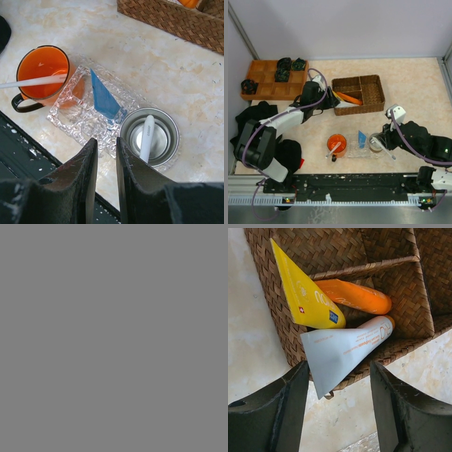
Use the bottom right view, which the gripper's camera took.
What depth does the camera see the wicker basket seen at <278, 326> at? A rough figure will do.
0.21 m
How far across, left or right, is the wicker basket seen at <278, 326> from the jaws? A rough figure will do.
0.06 m to the left
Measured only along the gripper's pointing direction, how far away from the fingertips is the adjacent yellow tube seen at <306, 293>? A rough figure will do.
0.02 m
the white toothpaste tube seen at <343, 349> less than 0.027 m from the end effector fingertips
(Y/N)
Y
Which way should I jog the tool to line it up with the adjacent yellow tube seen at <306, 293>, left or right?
left
